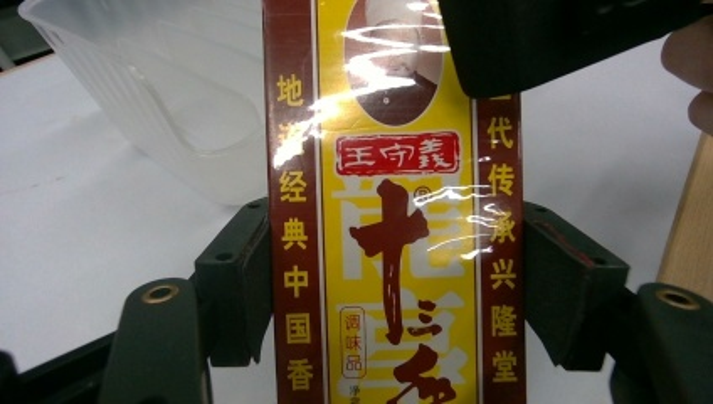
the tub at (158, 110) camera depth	0.154 meters
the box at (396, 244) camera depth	0.082 meters
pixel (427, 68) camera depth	0.081 meters
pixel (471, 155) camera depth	0.081 meters
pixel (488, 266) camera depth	0.082 meters
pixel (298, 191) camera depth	0.082 meters
